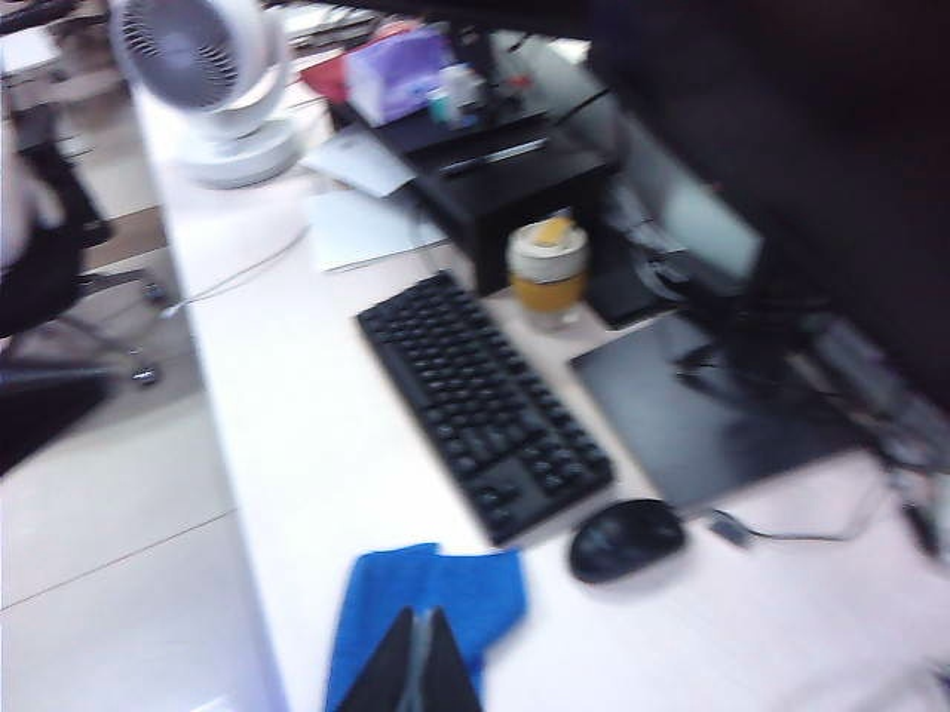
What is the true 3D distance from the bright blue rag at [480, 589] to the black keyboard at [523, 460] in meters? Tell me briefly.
0.127 metres

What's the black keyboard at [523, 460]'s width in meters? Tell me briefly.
I'd put it at 0.128 metres.

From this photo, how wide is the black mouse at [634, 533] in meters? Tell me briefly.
Just about 0.056 metres.

